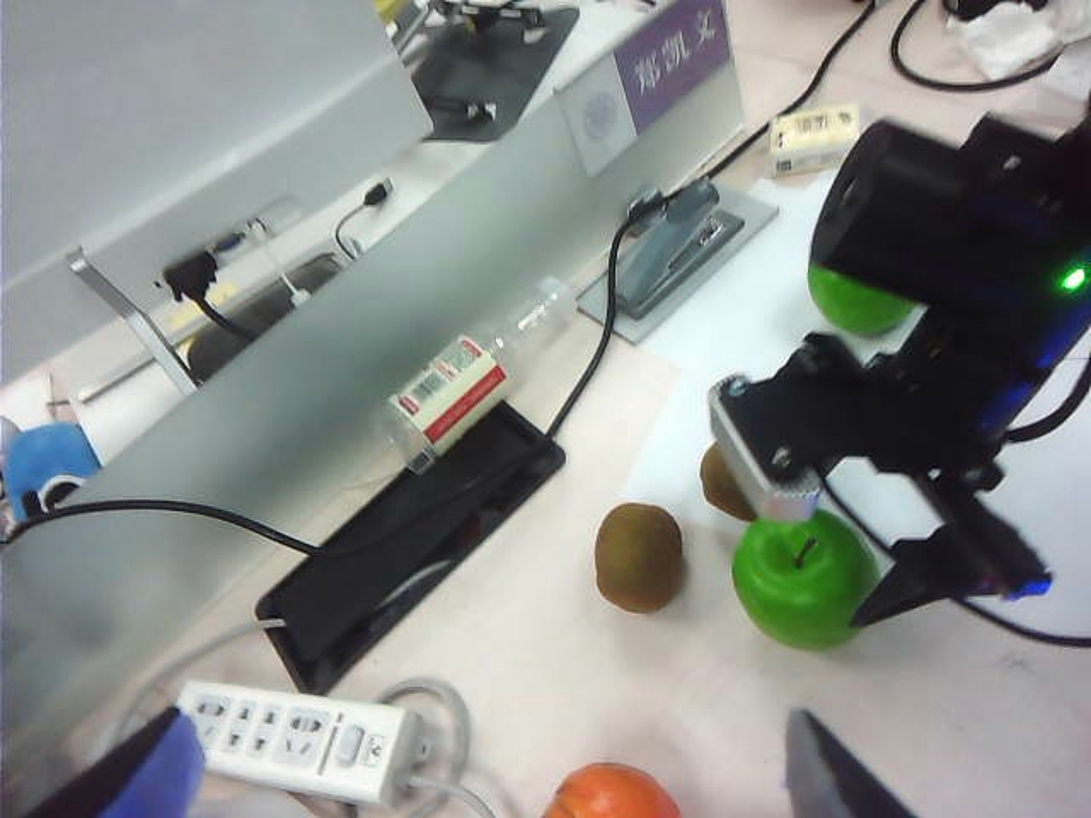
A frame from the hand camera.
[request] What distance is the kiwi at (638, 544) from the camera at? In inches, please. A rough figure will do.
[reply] Measured from the camera, the kiwi at (638, 544) is 19 inches away.
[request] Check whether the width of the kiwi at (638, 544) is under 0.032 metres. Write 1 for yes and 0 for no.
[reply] 0
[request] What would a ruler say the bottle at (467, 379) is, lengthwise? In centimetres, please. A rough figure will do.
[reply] Physically, the bottle at (467, 379) is about 20 centimetres in length.
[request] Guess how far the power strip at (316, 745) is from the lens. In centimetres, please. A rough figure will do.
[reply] The power strip at (316, 745) appears at a camera distance of 50 centimetres.
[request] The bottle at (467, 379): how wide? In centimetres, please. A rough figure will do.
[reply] Edge to edge, the bottle at (467, 379) spans 6 centimetres.
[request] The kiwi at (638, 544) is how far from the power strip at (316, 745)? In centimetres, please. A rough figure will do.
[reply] In the real scene, the power strip at (316, 745) and the kiwi at (638, 544) are separated by 24 centimetres, point to point.
